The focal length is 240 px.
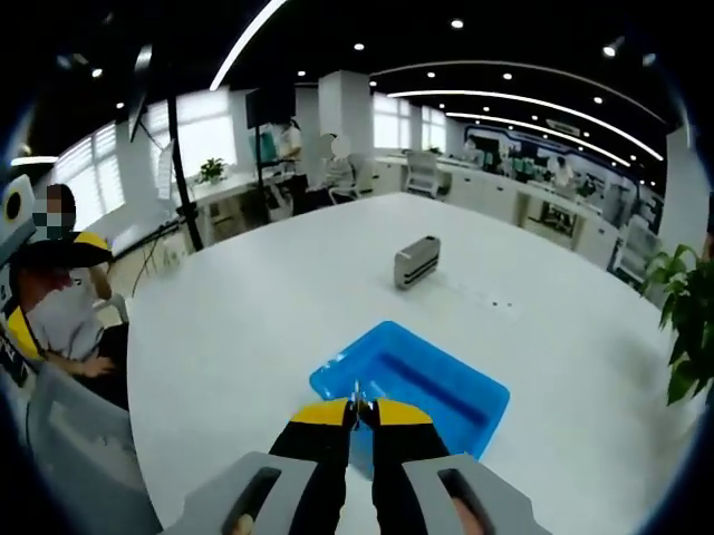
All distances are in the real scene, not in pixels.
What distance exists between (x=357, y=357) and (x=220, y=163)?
310.0 cm

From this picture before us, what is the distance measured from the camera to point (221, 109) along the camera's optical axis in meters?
2.591

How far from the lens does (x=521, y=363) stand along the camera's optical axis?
0.264m

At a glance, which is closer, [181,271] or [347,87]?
[181,271]

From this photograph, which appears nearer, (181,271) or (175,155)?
(181,271)

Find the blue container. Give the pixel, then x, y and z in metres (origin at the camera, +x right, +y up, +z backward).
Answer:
[430,379], at (0.082, -0.109, -0.250)

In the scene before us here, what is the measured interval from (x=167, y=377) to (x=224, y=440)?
0.481 ft

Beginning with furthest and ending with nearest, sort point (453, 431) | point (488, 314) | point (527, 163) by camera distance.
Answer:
point (527, 163) > point (488, 314) > point (453, 431)

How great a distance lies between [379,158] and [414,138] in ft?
9.651

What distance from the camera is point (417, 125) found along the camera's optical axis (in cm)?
497.9

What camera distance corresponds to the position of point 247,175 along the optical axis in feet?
7.612

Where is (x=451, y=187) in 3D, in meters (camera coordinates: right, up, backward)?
(1.044, 1.115, -2.369)

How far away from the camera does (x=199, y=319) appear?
346mm

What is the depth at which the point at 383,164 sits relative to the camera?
9.646 ft

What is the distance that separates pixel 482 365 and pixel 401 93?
580.5 cm

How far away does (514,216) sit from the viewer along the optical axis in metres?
2.067

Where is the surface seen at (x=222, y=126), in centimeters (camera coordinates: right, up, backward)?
(-228.2, 266.7, -277.1)

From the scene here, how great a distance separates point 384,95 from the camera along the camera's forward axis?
4.081m

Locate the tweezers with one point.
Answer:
(357, 392)
